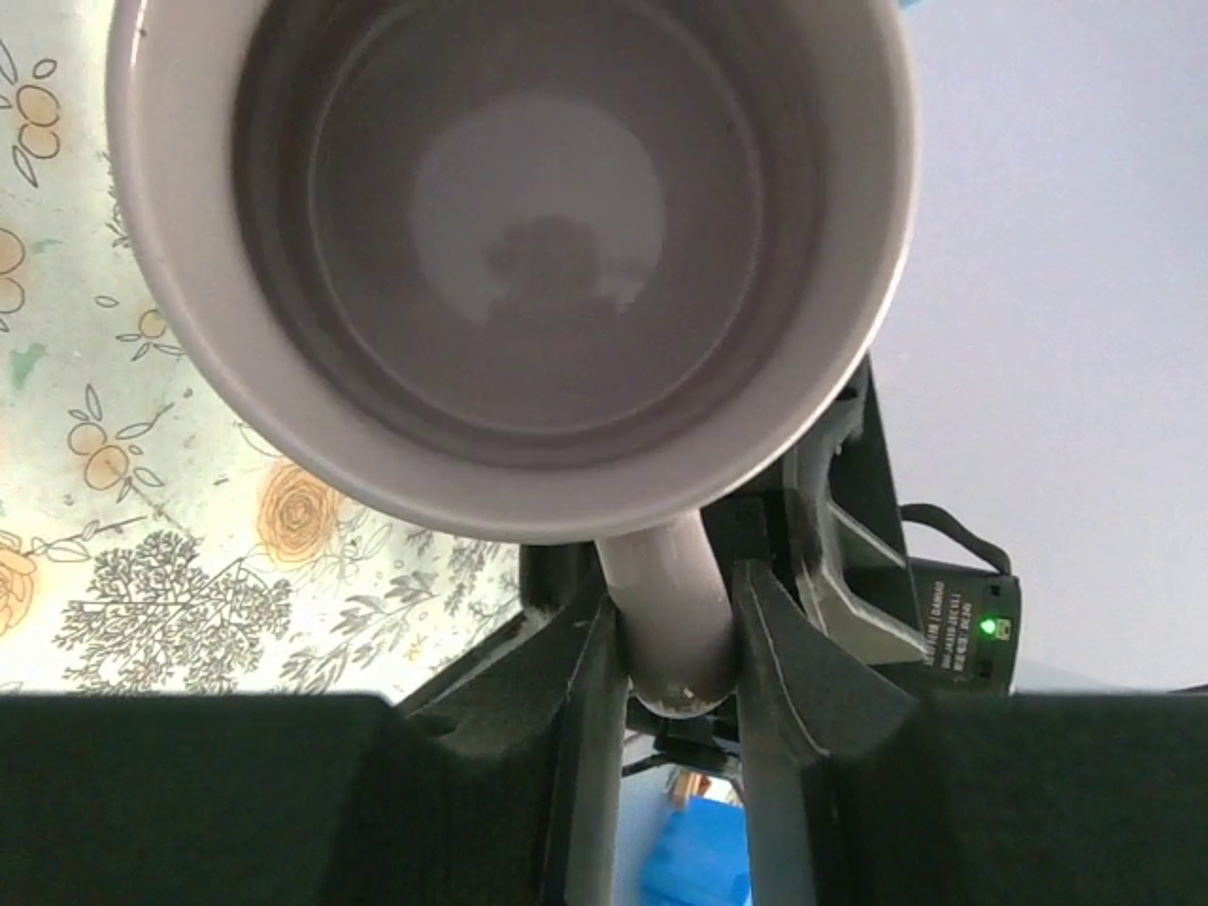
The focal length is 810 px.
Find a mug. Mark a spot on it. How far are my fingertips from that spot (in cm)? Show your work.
Where the fingertips would meet: at (686, 564), depth ≈ 14.9 cm
Mug: at (520, 221), depth ≈ 13.1 cm
Forward = object depth - fingertip depth = 13.1 - 14.9 = -1.8 cm
Right of the fingertips ≈ -2.7 cm
Down from the fingertips ≈ -5.8 cm
Distance = √(forward² + right² + down²) = √((-1.8)² + (-2.7)² + (-5.8)²) = 6.6 cm
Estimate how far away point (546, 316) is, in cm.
13.3
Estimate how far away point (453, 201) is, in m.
0.129
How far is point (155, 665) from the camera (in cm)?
24.5
